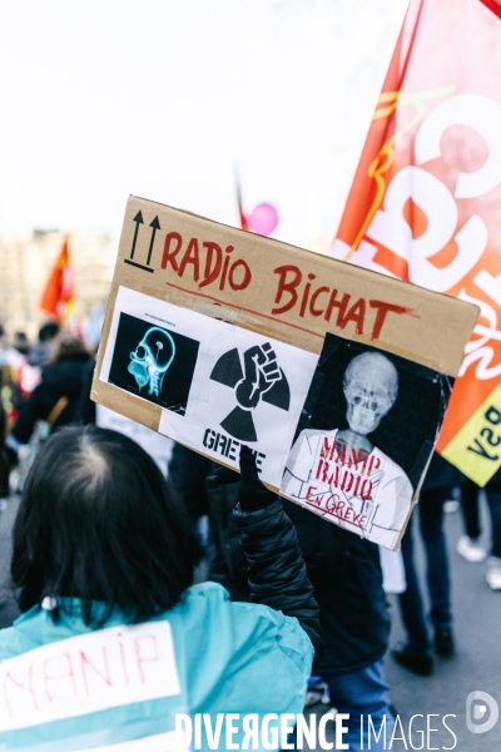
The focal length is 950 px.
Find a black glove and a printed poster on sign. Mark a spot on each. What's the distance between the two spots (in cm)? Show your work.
Black glove: at (247, 481), depth ≈ 175.2 cm
Printed poster on sign: at (209, 380), depth ≈ 182.7 cm
Gap in the image plane ≈ 20.1 cm
Depth gap = 182.7 - 175.2 = 7.5 cm
Total distance = sqrt(gap in the image plane^2 + depth gap^2) = sqrt(20.1^2 + 7.5^2) = 21.5 cm
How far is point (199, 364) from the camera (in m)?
1.83
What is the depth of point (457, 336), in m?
1.59
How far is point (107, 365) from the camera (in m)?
1.94
